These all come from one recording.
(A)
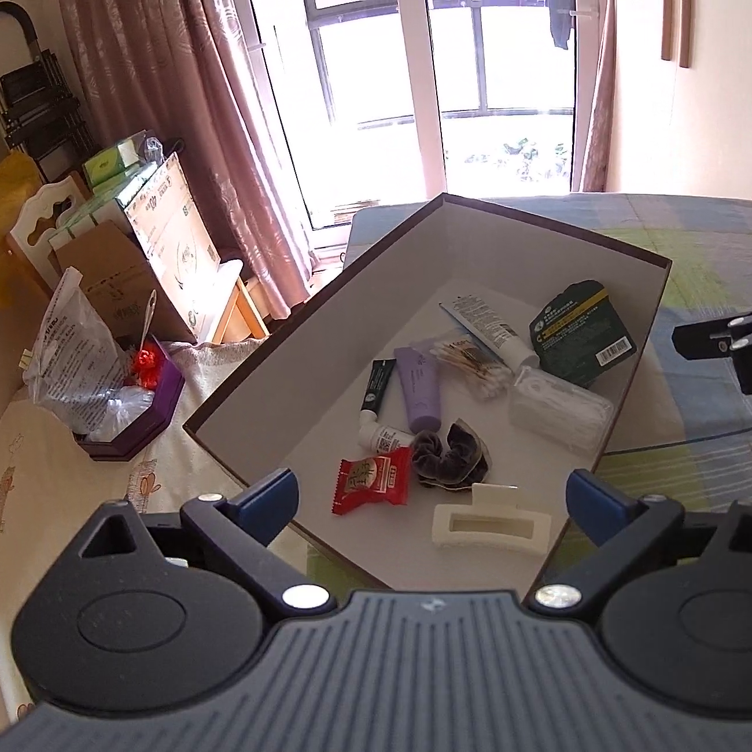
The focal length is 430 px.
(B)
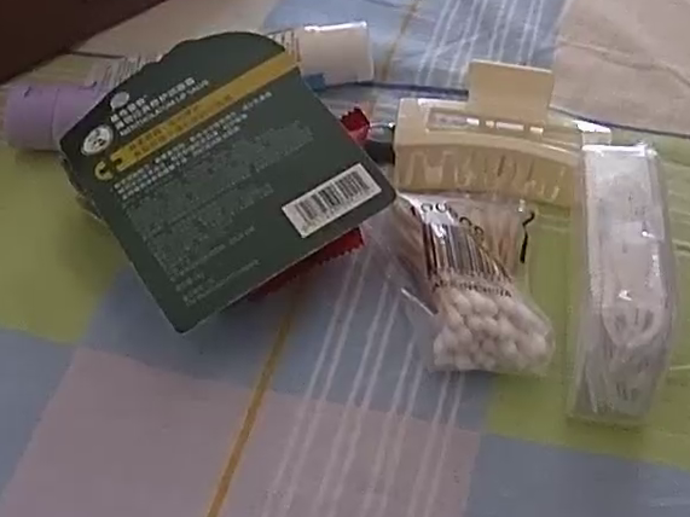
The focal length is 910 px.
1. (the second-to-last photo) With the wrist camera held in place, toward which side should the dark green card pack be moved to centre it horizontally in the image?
left
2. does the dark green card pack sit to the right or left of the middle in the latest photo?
left
